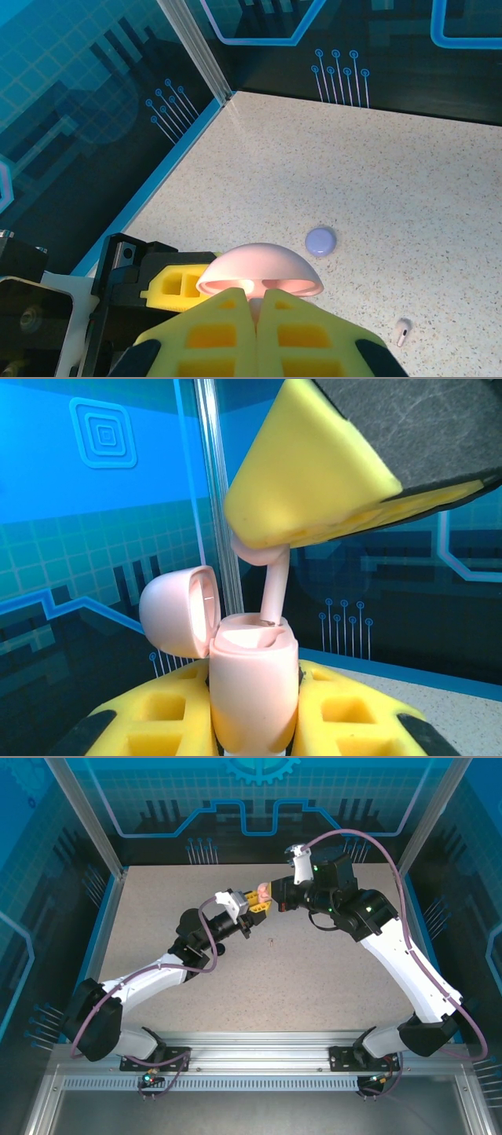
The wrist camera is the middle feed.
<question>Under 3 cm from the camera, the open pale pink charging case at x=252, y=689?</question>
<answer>No</answer>
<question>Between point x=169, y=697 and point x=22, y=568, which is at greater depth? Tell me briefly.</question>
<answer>Point x=22, y=568, I'd say.</answer>
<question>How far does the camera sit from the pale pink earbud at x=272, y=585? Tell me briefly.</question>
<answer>The depth is 8.5 cm.</answer>
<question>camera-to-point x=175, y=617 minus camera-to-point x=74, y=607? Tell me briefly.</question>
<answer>That's about -43.6 cm.</answer>
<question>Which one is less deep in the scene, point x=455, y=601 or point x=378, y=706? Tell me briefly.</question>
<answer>Point x=378, y=706 is closest.</answer>
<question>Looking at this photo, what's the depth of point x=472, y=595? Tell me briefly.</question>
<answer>Roughly 56.7 cm.</answer>
